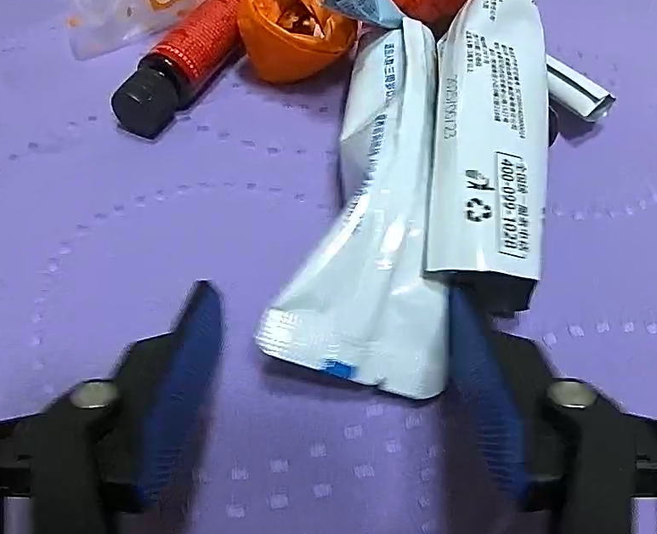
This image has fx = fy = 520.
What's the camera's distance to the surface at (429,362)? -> about 0.119 m
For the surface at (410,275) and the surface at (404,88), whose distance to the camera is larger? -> the surface at (404,88)
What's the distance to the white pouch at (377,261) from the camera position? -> about 0.119 m
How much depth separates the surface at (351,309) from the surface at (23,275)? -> about 0.021 m
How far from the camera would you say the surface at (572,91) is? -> about 0.171 m
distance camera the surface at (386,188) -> about 0.125 m
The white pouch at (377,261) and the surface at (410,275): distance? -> about 0.008 m
